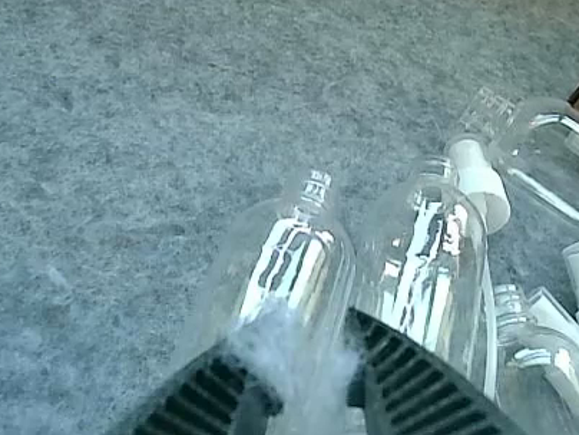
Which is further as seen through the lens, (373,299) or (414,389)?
(373,299)

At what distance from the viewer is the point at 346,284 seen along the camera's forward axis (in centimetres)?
18.5

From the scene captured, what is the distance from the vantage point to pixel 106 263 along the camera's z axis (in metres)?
0.205

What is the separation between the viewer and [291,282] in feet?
0.562

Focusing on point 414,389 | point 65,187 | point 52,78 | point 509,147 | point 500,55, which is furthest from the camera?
point 500,55

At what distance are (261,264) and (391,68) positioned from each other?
0.155m

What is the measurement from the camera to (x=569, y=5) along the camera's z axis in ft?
1.219

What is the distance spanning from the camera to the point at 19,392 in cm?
17.7

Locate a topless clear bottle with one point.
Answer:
(287, 270)

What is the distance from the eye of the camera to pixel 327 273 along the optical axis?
0.179 metres

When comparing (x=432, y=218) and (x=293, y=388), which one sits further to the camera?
(x=432, y=218)

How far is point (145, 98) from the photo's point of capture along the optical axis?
0.812ft

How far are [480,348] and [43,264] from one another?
13.3cm

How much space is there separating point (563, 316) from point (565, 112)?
121mm

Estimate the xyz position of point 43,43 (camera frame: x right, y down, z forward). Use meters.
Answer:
(-0.091, -0.065, 0.249)

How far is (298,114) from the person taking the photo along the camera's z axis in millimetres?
264

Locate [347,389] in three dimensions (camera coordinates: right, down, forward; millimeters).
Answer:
(11, 31, 117)
